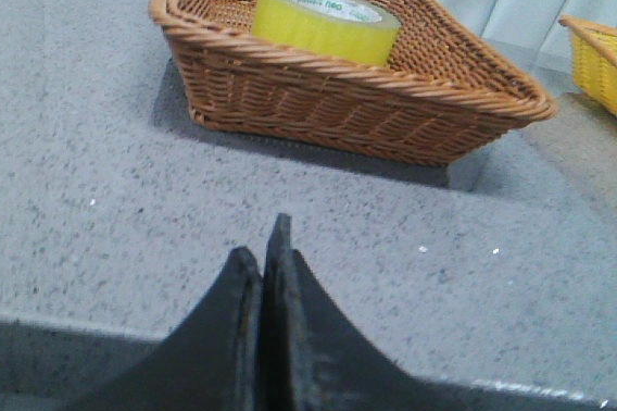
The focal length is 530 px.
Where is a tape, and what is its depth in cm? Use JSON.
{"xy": [324, 21], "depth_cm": 36.5}
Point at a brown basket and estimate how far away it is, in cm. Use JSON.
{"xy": [446, 96], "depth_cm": 28.4}
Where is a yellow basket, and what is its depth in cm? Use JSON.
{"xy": [593, 41], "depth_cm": 55.3}
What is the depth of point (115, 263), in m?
0.207
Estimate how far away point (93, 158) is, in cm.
26.7
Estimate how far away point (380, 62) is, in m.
0.399
